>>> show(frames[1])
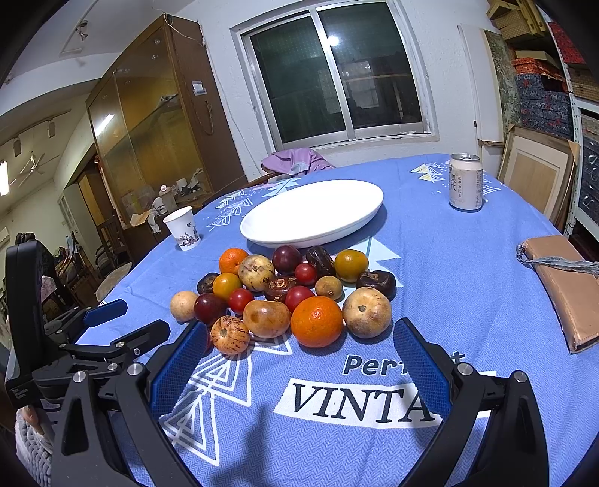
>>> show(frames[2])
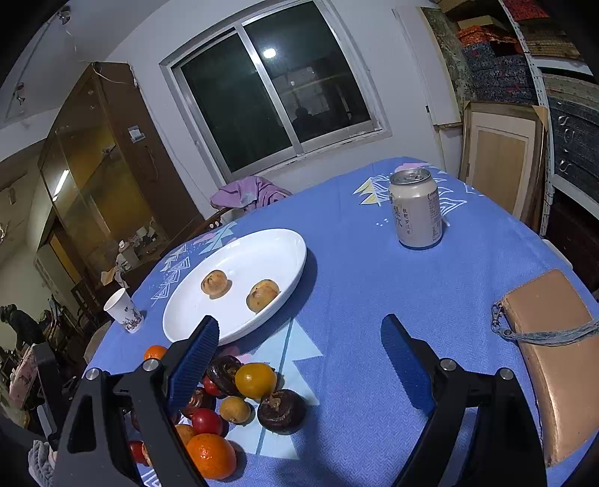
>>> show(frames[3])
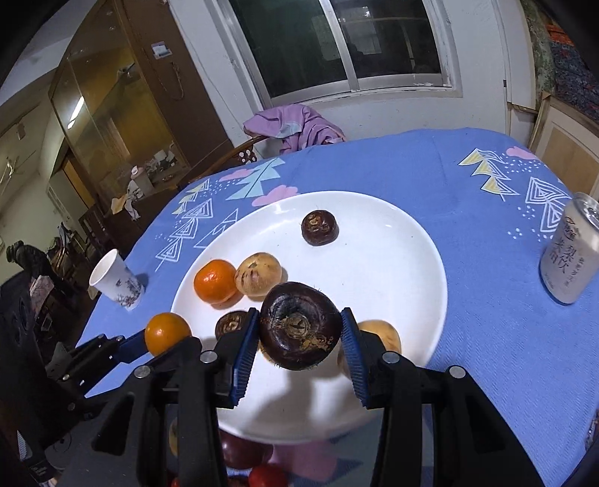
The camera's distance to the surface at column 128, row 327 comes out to twenty-seven centimetres.
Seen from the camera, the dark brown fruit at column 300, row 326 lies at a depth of eleven centimetres.
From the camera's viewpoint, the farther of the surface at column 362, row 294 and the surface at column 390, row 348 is the surface at column 362, row 294.
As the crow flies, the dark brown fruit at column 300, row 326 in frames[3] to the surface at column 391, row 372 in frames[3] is five centimetres.
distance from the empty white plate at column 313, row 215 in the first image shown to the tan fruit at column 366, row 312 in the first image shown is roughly twenty-seven centimetres
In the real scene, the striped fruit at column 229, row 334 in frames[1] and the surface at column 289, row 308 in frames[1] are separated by six centimetres, point to point.
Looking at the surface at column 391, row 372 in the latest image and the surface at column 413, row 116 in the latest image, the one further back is the surface at column 413, row 116 in the latest image.
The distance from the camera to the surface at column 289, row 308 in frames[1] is twenty-two centimetres.
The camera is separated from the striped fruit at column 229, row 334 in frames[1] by twenty centimetres.
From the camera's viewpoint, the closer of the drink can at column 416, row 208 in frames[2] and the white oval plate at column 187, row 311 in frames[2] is the drink can.
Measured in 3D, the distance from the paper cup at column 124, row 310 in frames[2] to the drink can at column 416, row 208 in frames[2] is fifty-four centimetres.
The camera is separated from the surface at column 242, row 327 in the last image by ten centimetres.
